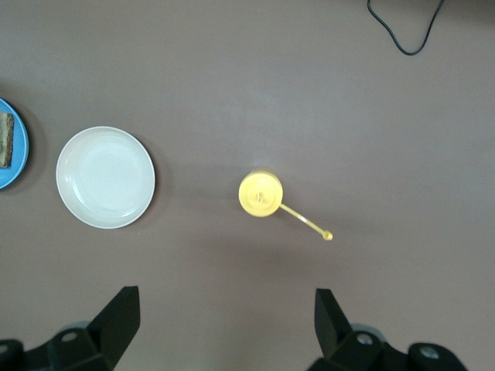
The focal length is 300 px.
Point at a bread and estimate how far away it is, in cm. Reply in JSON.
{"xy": [5, 117], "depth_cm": 58.2}
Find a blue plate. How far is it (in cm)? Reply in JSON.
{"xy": [9, 173], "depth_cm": 59.9}
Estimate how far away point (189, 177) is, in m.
0.59
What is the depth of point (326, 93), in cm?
55.4
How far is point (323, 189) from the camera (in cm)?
57.4
